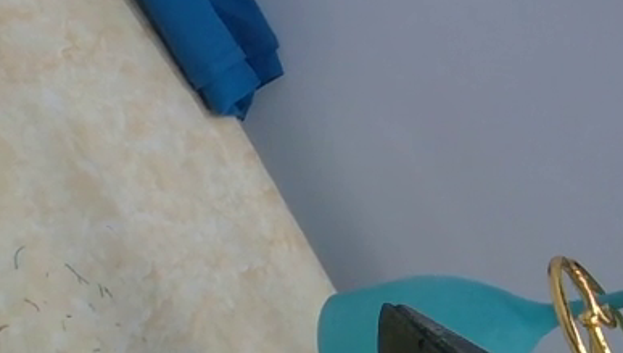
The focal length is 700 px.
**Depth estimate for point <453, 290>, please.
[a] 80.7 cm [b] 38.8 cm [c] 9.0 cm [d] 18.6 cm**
b

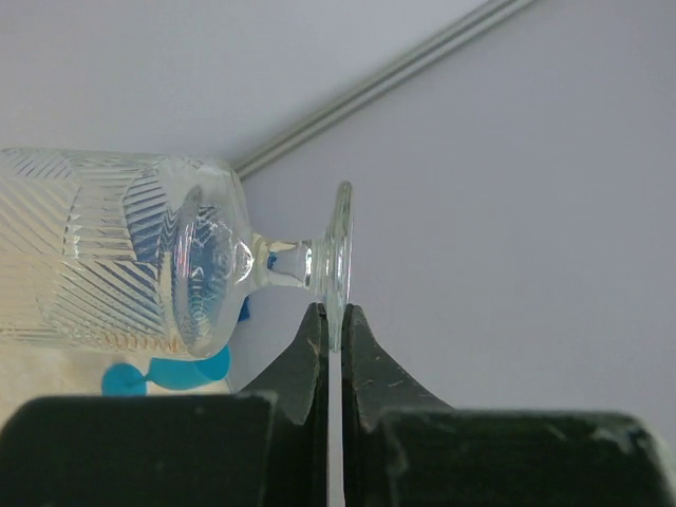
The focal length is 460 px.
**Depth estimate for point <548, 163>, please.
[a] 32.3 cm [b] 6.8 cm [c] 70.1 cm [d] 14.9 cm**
c

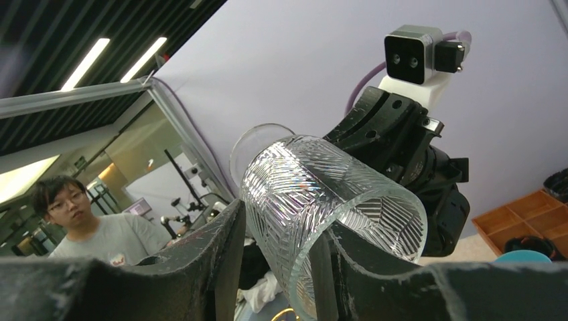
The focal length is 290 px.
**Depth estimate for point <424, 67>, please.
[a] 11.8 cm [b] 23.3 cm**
b

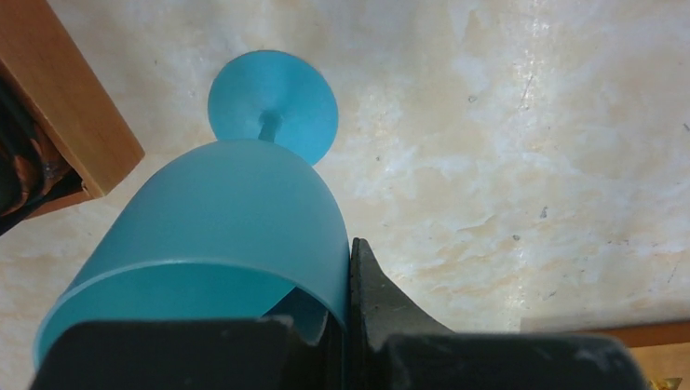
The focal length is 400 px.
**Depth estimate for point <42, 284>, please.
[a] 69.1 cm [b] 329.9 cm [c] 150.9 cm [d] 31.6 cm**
d

